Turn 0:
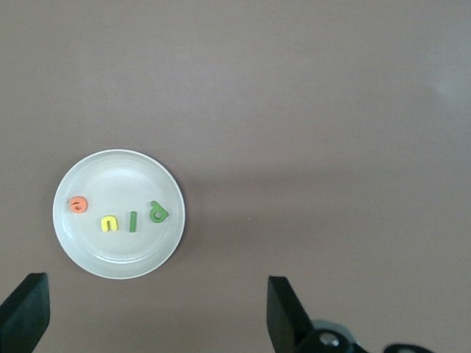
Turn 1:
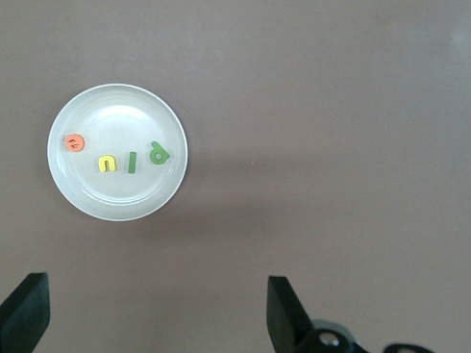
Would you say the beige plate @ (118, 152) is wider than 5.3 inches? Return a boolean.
True
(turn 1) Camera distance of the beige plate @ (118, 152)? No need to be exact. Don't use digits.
Twenty-two inches
